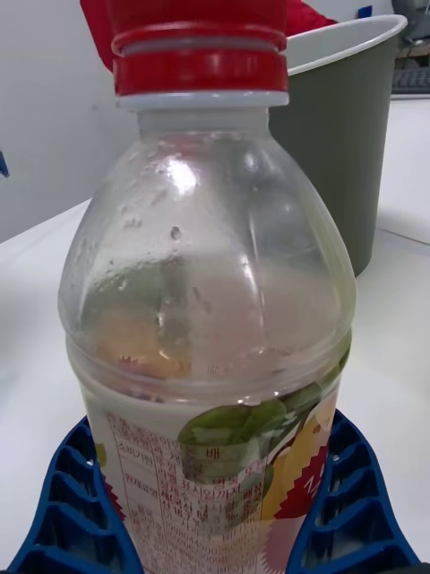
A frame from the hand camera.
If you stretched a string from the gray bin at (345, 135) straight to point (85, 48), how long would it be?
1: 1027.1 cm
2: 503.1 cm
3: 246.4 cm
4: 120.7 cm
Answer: 4: 120.7 cm
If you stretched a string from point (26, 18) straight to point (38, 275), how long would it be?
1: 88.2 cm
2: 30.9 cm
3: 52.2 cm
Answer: 1: 88.2 cm
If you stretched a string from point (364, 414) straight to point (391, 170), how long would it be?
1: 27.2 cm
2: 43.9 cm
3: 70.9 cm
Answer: 2: 43.9 cm
